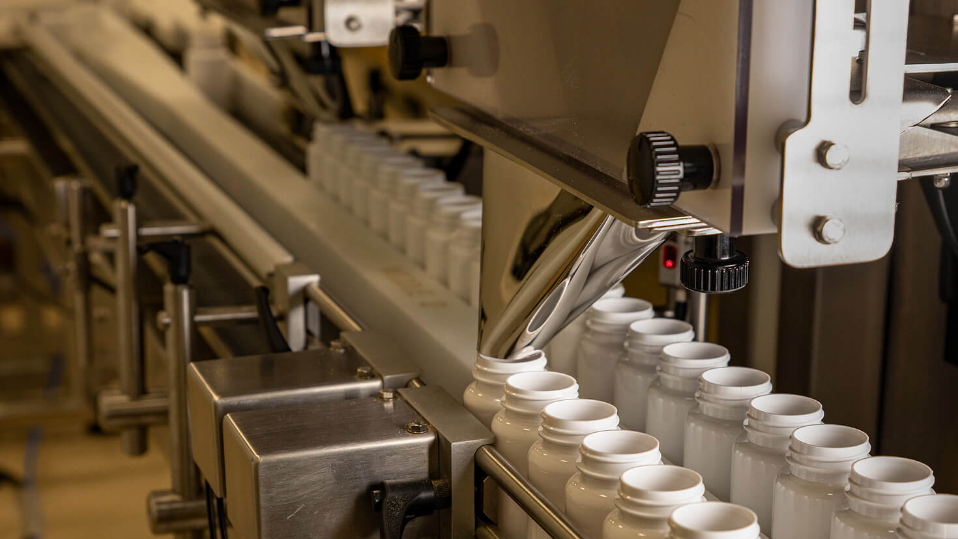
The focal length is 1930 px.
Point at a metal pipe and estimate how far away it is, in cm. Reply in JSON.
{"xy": [128, 319], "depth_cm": 138.9}
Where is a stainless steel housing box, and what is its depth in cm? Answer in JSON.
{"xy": [318, 470], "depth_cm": 101.8}
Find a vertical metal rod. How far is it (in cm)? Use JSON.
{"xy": [180, 418], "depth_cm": 131.0}
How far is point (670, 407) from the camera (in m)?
1.046
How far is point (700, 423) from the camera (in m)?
1.013
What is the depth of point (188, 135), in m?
1.751
